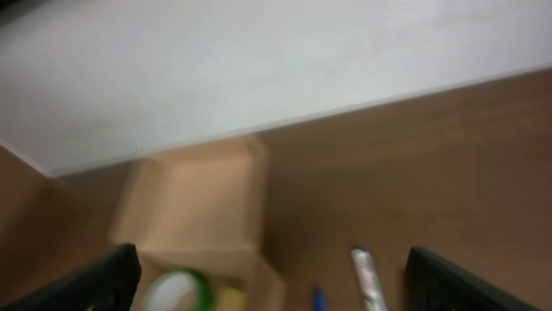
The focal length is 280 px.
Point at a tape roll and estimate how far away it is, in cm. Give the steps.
Location: (178, 292)
Edges: (147, 290), (209, 290)
Size in pixels = 209 - 147 = 62 px
Actual size: about 8.9 cm
Depth = focal length * actual size / size in pixels = 280 * 8.9 / 62 = 40.2 cm
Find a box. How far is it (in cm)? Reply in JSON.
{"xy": [191, 215], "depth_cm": 39.2}
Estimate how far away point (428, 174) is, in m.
0.417
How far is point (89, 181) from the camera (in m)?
0.776
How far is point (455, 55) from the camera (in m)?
0.475
